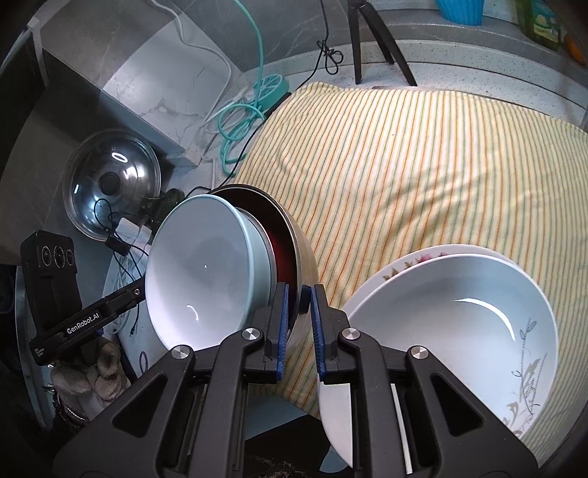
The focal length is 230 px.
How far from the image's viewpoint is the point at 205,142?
1.653 ft

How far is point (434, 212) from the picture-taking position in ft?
0.592

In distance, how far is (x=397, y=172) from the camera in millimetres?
212

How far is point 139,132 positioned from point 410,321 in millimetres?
664

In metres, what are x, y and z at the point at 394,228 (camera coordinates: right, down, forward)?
(0.093, -0.005, 0.197)

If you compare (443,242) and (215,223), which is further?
(443,242)

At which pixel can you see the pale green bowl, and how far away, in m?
[206,272], 0.150 m

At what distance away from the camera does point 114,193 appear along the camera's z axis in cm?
43.7

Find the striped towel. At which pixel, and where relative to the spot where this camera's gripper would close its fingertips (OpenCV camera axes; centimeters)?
(404, 166), offset (11.4, -10.7, 8.1)

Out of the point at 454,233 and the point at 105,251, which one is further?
the point at 105,251

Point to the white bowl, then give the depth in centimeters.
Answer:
(452, 316), 13.3 centimeters

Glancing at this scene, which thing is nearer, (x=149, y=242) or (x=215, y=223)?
(x=215, y=223)

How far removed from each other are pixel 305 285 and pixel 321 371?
0.061m

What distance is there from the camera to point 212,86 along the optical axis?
18.68 inches

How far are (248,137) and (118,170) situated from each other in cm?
37.0

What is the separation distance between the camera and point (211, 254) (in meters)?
0.149

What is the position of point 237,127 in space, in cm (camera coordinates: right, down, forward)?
(-13.0, -24.3, 46.8)

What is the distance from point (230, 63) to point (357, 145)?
0.505m

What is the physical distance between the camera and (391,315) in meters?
0.144

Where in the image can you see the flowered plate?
(412, 259)

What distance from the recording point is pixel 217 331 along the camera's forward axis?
0.416 feet
